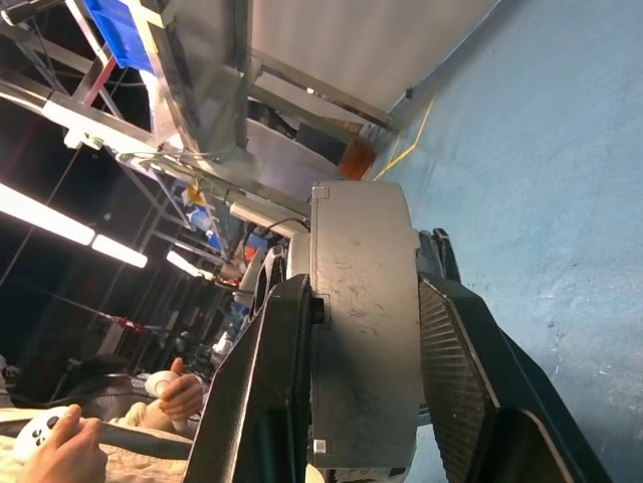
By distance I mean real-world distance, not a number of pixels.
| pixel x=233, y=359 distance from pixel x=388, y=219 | 0.05 m |
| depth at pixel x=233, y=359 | 0.07 m |
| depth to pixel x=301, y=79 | 1.04 m |
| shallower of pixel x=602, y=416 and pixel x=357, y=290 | pixel x=357, y=290 |
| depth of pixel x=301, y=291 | 0.08 m |
